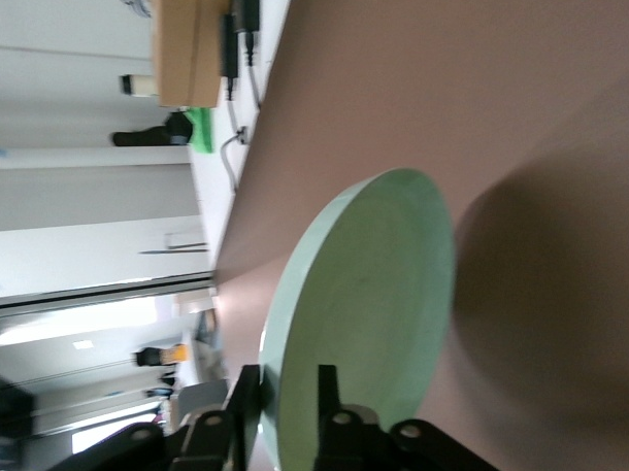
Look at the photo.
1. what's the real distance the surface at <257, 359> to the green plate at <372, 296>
Around 66.4 centimetres
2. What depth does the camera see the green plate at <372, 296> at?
Around 21.7 centimetres
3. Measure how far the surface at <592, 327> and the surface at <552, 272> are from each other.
Around 3.1 centimetres
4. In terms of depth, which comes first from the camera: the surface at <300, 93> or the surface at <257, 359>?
The surface at <300, 93>
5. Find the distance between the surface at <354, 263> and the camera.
Around 19.9 centimetres
